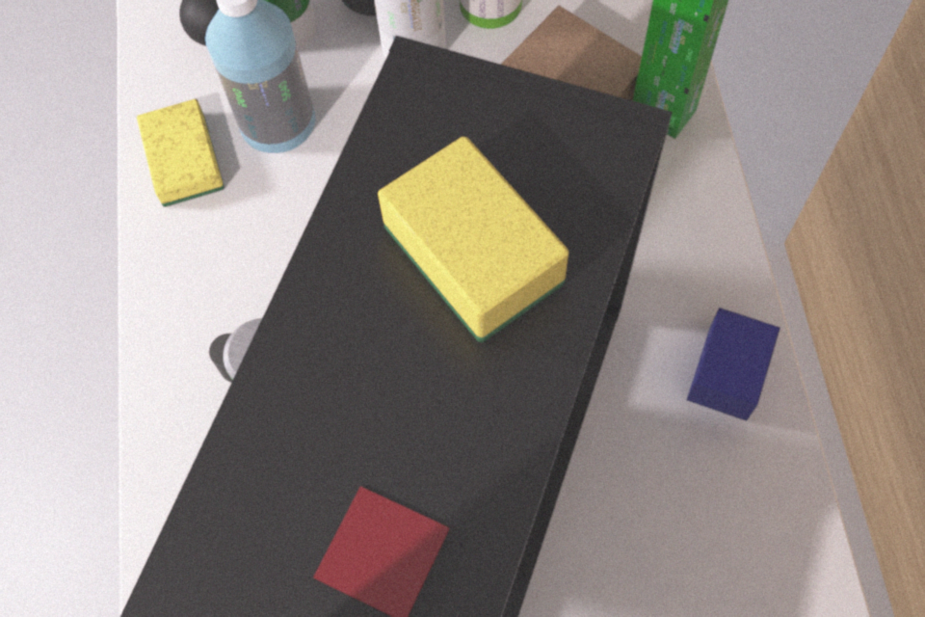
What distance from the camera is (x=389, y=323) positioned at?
1.886 feet

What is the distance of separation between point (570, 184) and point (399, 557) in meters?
0.230

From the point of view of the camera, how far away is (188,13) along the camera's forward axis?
962 mm

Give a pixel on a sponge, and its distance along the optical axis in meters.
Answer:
(473, 238), 0.550 meters

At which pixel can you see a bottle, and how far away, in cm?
(261,74), 85.3 cm

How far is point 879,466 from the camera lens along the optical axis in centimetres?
152.4

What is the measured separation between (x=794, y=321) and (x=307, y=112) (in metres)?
1.065

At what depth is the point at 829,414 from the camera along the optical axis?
1.671m

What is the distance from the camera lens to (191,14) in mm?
961

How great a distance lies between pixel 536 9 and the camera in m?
1.013

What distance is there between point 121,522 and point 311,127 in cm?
37.7

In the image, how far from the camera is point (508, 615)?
774 millimetres

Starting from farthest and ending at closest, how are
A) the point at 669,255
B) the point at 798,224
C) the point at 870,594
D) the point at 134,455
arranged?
the point at 798,224 > the point at 870,594 > the point at 669,255 > the point at 134,455

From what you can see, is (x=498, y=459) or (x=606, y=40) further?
(x=606, y=40)

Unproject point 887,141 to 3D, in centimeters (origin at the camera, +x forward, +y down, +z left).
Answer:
(135.4, -21.2, -54.1)

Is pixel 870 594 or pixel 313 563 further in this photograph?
pixel 870 594

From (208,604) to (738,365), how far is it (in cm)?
45.9

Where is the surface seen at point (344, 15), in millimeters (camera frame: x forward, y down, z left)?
(1017, -279, 113)

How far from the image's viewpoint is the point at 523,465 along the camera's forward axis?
0.541 metres
